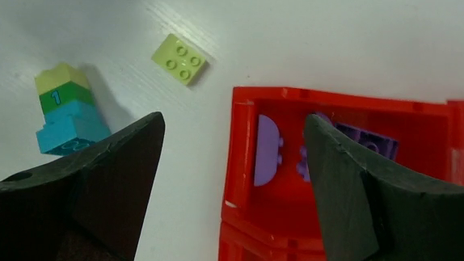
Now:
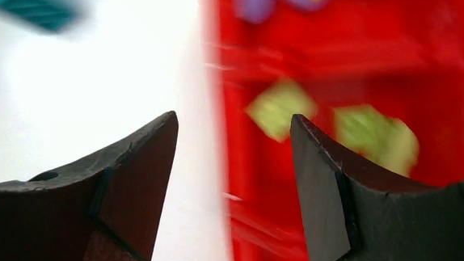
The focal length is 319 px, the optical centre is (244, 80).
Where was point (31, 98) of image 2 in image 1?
hidden
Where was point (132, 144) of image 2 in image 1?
on the gripper
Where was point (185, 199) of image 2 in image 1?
out of view
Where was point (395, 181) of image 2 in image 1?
on the gripper
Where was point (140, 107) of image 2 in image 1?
hidden
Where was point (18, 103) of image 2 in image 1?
hidden
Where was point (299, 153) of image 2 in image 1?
on the gripper
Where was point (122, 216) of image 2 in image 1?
on the gripper
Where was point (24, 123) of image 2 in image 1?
hidden
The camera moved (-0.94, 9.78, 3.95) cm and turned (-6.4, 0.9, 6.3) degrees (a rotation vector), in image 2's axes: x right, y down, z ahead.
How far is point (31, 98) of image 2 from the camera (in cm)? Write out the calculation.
Same point in image 1: hidden, so can't triangulate
Depth ~ 27.3 cm
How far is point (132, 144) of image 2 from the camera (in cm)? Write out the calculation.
Same point in image 1: it moves with the camera, so can't triangulate
Depth ~ 10.3 cm
